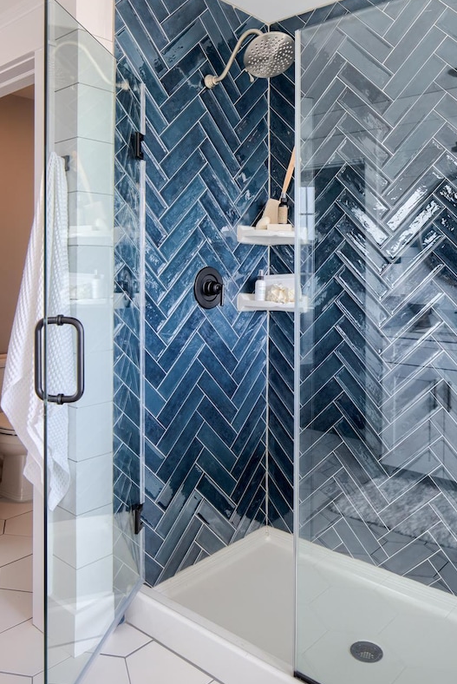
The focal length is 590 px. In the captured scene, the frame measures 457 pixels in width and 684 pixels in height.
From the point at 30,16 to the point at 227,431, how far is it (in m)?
1.92

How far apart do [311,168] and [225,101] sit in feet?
3.61

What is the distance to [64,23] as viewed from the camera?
1705mm

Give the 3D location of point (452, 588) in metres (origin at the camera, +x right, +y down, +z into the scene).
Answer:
(0.68, 0.75, 1.74)

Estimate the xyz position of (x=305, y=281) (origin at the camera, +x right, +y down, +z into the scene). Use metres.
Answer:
(0.25, -0.19, 1.88)

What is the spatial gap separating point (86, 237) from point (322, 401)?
927mm

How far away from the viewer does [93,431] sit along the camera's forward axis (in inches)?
80.2

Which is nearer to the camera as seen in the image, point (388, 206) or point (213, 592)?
point (388, 206)

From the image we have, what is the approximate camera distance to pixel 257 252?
3.01 metres

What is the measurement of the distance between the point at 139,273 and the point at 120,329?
0.28 m

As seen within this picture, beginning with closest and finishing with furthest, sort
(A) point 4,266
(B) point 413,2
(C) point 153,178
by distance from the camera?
(B) point 413,2 < (C) point 153,178 < (A) point 4,266

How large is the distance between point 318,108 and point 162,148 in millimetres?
841

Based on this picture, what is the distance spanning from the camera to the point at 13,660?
6.96 ft

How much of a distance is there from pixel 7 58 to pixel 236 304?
1.41 m

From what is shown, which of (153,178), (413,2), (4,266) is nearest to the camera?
(413,2)

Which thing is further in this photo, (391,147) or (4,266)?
(4,266)

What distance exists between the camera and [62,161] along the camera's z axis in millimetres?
1775

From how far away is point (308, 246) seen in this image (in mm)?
1884

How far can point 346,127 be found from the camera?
1831 mm

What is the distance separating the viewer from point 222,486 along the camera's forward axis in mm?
2853

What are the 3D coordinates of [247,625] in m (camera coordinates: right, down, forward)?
(0.08, 1.16, 2.37)

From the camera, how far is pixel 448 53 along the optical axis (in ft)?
5.41

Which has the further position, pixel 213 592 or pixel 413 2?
pixel 213 592
